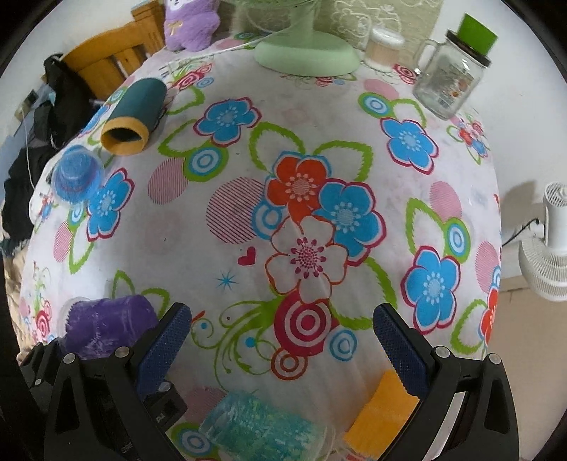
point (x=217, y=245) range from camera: 18.5cm.
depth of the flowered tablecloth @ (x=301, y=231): 18.6cm.
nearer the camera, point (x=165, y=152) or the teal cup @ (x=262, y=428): The teal cup @ (x=262, y=428).
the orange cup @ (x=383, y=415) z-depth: 10.8cm.
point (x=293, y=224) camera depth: 18.8cm.
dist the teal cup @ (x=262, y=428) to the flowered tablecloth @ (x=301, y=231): 15.8cm.
